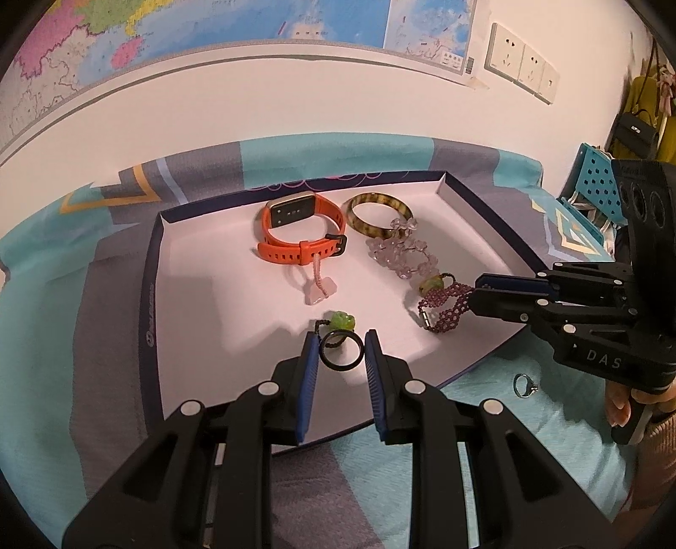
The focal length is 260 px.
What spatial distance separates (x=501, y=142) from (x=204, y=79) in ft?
1.57

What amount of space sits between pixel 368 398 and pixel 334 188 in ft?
0.58

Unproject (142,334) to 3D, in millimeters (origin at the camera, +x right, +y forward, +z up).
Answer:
(-105, 106, -33)

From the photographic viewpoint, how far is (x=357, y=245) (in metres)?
0.21

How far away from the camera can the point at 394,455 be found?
10.9cm

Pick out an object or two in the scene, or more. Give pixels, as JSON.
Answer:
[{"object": "green bead ring", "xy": [432, 283]}, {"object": "tortoiseshell bangle", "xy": [379, 214]}, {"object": "plain black ring", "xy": [340, 356]}, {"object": "clear crystal bracelet", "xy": [402, 253]}, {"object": "orange watch", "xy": [296, 236]}, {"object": "green flower ring", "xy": [340, 321]}]

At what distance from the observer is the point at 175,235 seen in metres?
0.18

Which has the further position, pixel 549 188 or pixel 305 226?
pixel 549 188

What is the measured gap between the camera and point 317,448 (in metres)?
0.11

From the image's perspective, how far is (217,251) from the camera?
0.19 metres

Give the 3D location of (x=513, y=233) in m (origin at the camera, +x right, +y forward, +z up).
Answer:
(0.167, 0.207, 0.037)

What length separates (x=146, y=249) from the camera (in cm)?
17.9

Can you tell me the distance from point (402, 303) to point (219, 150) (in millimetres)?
232

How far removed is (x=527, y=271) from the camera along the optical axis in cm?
19.8

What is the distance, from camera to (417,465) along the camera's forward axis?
52 millimetres

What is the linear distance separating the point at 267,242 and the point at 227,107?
163 mm

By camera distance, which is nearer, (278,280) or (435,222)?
(278,280)

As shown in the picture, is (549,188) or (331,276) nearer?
(331,276)
